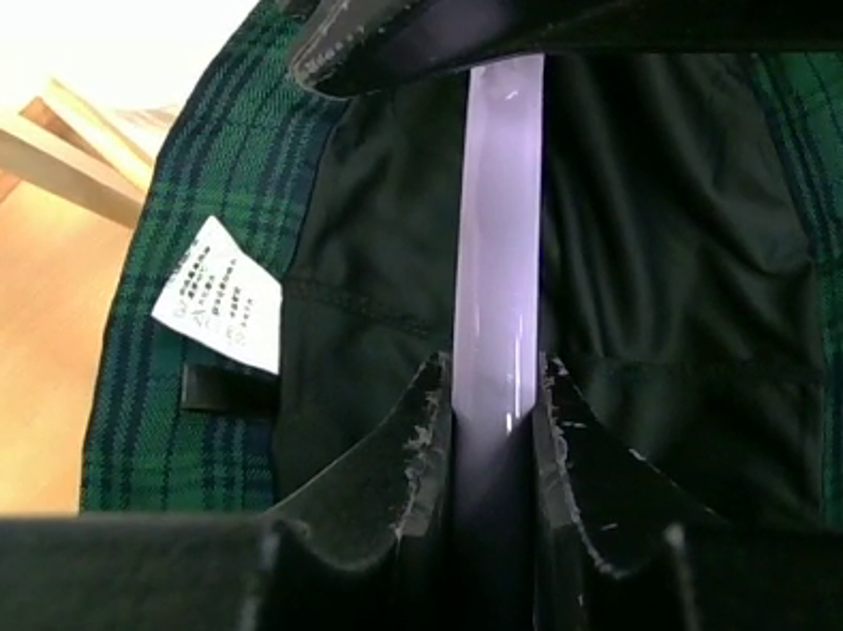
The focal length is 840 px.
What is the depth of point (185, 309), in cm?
20.0
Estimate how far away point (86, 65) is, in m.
0.546
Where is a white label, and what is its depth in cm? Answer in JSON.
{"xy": [219, 300], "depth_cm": 20.5}
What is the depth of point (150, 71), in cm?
54.3
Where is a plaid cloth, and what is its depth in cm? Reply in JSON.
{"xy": [242, 150], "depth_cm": 21.2}
